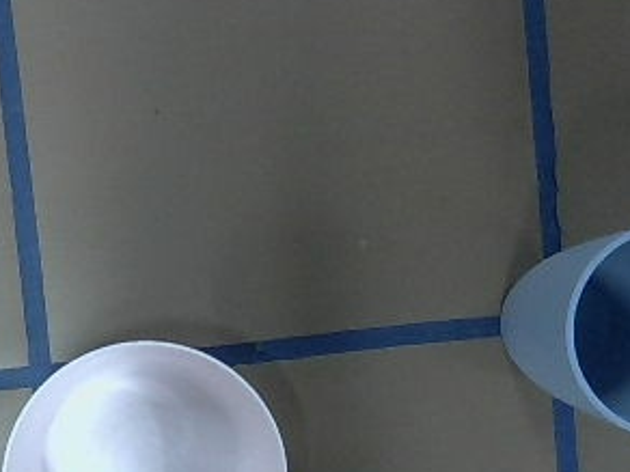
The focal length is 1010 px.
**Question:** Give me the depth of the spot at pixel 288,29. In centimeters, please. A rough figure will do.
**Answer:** Depth: 46 centimeters.

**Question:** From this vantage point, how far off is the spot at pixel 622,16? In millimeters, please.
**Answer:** Depth: 482 millimeters.

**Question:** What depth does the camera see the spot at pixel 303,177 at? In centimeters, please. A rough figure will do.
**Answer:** I'd say 46 centimeters.

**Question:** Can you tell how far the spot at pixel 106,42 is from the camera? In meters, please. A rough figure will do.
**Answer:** 0.45 meters from the camera.

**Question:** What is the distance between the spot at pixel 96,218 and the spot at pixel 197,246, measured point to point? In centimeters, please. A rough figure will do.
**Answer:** Estimated: 5 centimeters.

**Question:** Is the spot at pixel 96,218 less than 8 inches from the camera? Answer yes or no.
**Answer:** no

